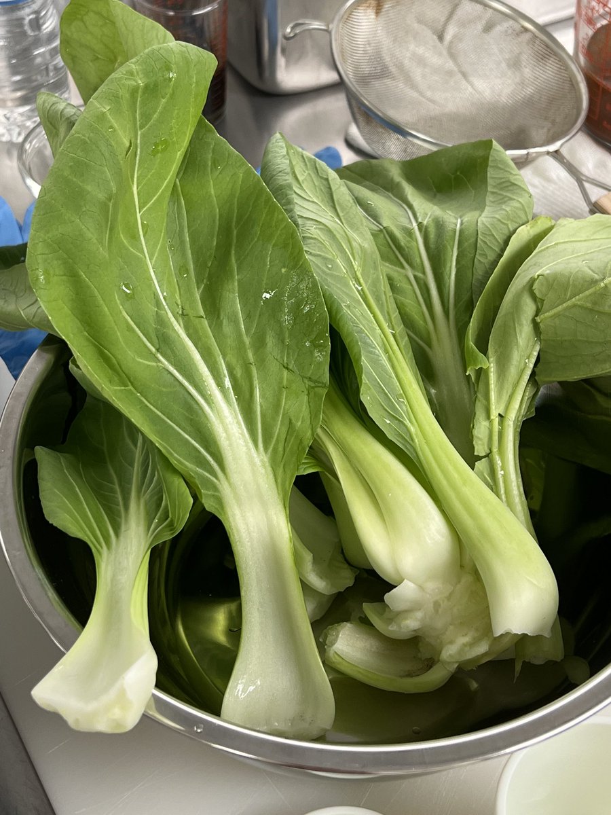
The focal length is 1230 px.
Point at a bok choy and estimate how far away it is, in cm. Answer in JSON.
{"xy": [198, 341], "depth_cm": 47.9}
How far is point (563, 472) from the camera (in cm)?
56.1
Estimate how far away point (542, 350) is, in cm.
52.4
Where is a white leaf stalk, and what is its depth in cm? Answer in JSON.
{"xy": [108, 651], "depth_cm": 42.2}
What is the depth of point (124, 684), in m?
0.397
